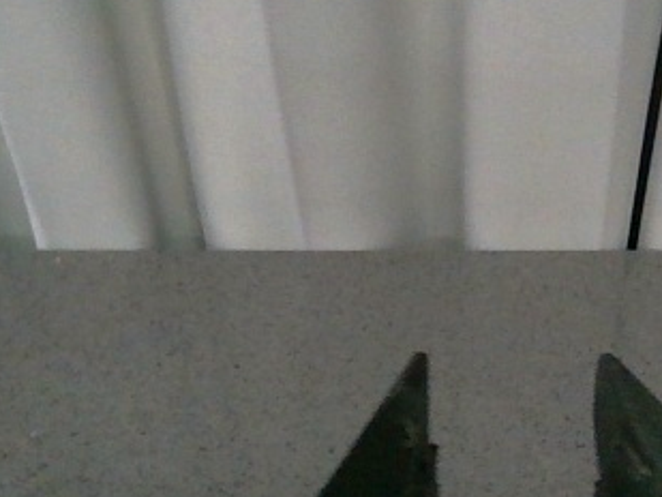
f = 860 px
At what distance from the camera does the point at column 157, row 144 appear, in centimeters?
approximately 64.0 cm
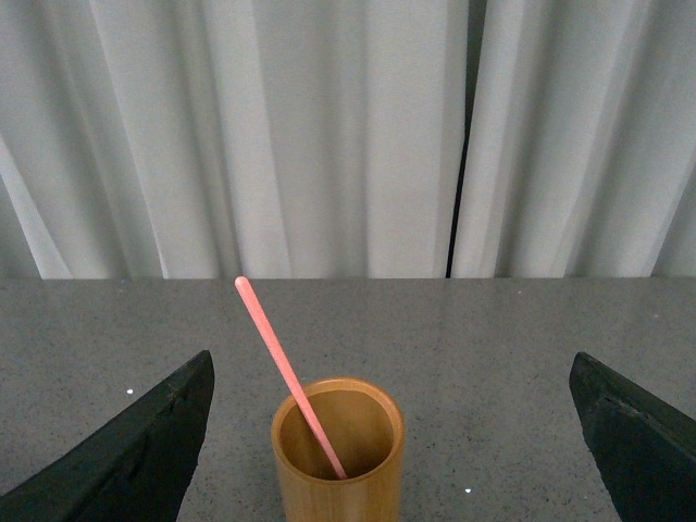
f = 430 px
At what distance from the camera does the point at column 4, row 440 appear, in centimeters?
approximately 41.8 cm
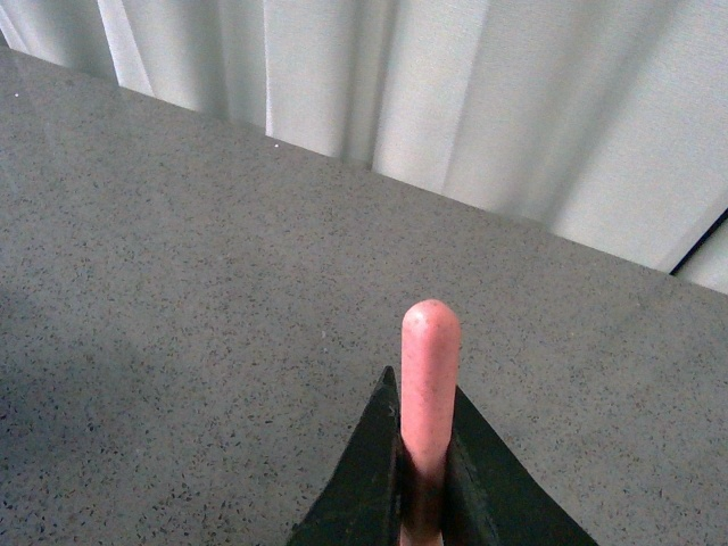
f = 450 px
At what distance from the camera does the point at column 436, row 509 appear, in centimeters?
approximately 7.6 cm
